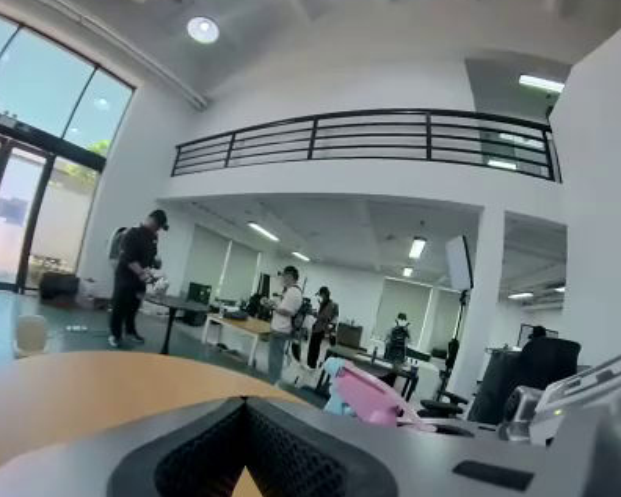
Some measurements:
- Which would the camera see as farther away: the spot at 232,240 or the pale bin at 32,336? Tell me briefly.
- the spot at 232,240
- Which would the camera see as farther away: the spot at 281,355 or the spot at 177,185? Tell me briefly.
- the spot at 177,185
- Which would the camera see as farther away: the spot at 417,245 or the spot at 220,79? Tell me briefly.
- the spot at 220,79
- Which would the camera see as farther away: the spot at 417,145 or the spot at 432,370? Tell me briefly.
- the spot at 432,370
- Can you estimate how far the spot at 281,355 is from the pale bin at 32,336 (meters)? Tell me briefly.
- roughly 2.67 m
